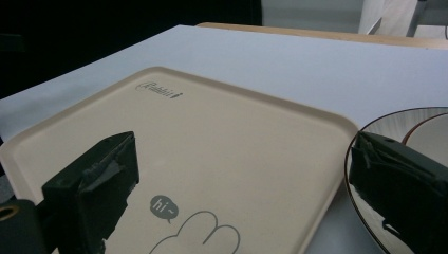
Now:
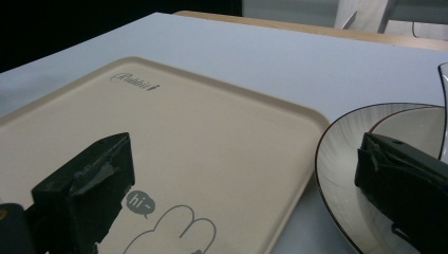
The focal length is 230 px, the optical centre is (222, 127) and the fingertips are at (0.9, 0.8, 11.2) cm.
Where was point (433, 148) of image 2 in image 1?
out of view
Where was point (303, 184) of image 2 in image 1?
[332, 192]
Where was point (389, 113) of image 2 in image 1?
[426, 118]
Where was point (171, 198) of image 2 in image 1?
[194, 204]
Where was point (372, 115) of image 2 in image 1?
[406, 120]
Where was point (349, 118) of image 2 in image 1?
[380, 123]
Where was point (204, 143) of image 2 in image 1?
[226, 149]
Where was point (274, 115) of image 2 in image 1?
[299, 122]
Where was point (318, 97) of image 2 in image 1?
[345, 103]
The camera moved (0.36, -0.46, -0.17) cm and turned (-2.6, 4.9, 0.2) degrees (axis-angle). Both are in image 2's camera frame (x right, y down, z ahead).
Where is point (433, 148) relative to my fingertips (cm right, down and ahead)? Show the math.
Match in image 1: out of view, so can't triangulate
Depth by eye ≈ 14.5 cm
Right of the camera = (x − centre x) × depth ÷ focal length = (433 − 222) × 14.5 ÷ 230 = 13.3 cm
Down from the camera = (y − centre y) × depth ÷ focal length = (148 − 127) × 14.5 ÷ 230 = 1.3 cm
Offset = (right, down, depth) − fingertips = (13.3, 1.3, 14.5) − (0.9, 0.8, 11.2) = (12.4, 0.5, 3.3) cm
Would closing now pinch that exact spot? no
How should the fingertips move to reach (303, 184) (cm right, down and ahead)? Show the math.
Match in image 1: (332, 192)
Lens distortion: small
With the camera's turn undone = (332, 192) rotated by (2.6, -4.9, -0.2) degrees = (308, 178)
Disparity in y = 178 − 184 = -6 px, too small to triangulate
Depth by eye ≈ 18.5 cm
Right of the camera = (x − centre x) × depth ÷ focal length = (303 − 222) × 18.5 ÷ 230 = 6.5 cm
Down from the camera = (y − centre y) × depth ÷ focal length = (184 − 127) × 18.5 ÷ 230 = 4.6 cm
Offset = (right, down, depth) − fingertips = (6.5, 4.6, 18.5) − (0.9, 0.8, 11.2) = (5.6, 3.8, 7.3) cm
Would closing now pinch that exact spot? no
